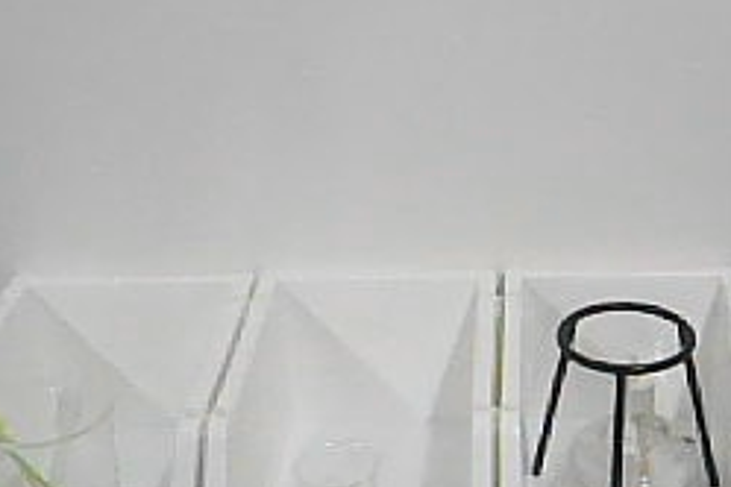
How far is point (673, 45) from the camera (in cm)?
89.1
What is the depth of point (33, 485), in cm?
84.8
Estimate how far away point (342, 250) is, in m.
0.940
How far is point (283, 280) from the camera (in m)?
0.939
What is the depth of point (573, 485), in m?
0.917
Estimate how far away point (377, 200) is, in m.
0.926
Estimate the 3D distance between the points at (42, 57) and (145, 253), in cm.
13.9
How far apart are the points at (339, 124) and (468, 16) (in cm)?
10.7
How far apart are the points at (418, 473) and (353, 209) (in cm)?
17.5
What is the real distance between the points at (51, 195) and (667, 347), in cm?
40.8
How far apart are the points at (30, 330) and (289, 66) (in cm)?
24.1
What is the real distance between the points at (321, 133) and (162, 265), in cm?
14.0
